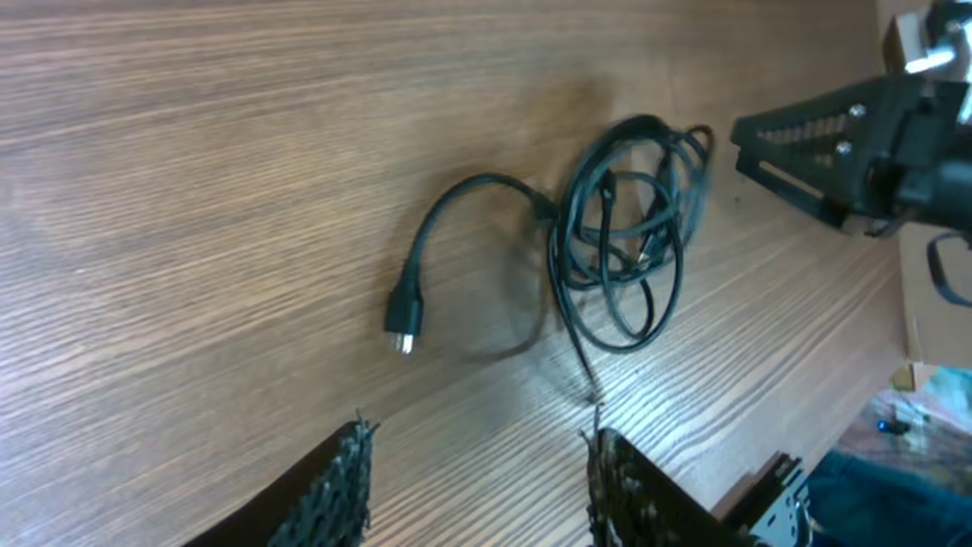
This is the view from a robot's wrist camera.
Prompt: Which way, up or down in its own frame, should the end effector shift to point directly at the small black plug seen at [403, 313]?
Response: down

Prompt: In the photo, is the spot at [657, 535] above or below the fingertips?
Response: below

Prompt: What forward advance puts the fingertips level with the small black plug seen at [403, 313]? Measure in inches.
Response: 6.8

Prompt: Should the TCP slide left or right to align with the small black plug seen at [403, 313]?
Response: left

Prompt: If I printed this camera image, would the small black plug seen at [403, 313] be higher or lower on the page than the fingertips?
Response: higher

